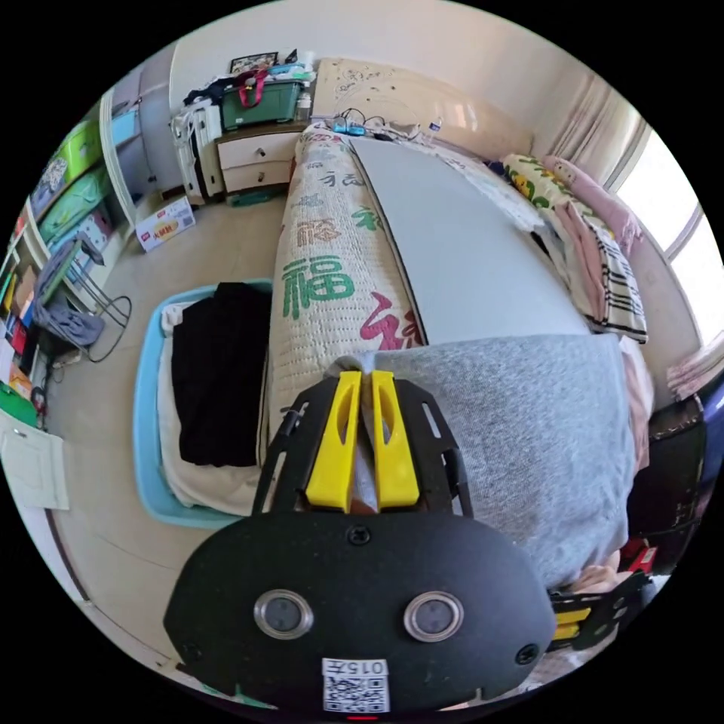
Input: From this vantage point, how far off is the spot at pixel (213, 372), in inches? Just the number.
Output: 13.8
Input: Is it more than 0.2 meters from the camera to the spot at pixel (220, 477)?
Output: yes
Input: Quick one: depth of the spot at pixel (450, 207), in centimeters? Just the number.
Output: 39.9
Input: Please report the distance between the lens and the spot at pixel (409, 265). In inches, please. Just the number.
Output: 10.4
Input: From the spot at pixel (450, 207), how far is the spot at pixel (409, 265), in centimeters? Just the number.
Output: 32.0
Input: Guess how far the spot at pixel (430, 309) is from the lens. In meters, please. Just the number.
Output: 0.238
